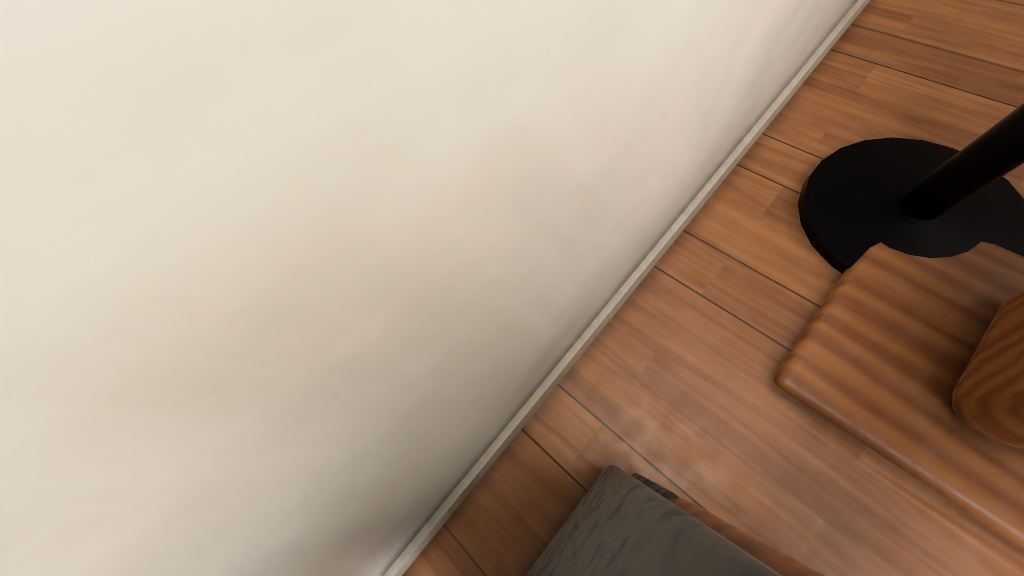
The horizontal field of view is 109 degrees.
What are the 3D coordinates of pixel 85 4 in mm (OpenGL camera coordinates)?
(-92, 61, -79)

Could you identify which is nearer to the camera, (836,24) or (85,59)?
(85,59)

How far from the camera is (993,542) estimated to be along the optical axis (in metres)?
0.642

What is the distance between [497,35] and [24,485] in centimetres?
24.8

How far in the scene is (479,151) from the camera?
204mm

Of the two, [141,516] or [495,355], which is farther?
[495,355]

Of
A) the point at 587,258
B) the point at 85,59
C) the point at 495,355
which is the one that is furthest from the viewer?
the point at 587,258

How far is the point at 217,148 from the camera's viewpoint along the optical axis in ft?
0.368

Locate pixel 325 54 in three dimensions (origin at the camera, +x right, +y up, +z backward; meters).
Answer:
(-0.061, 0.076, -0.119)

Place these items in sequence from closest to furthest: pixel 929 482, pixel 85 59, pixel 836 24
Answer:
pixel 85 59, pixel 929 482, pixel 836 24

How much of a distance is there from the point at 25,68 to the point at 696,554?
281mm

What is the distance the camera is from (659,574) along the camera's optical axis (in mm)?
197

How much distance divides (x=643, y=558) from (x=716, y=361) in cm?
70.5

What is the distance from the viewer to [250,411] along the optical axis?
188 millimetres

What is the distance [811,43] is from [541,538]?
130.4cm

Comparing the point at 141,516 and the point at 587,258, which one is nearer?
the point at 141,516

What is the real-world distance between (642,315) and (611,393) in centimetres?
20.5

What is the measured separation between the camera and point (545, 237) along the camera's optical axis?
0.347 m

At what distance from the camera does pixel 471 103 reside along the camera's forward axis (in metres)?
0.179

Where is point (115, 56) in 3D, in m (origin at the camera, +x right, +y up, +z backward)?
(-0.094, 0.055, -0.087)

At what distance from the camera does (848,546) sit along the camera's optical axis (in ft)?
2.203

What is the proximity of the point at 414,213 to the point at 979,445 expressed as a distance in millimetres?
1066

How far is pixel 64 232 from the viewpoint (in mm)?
98
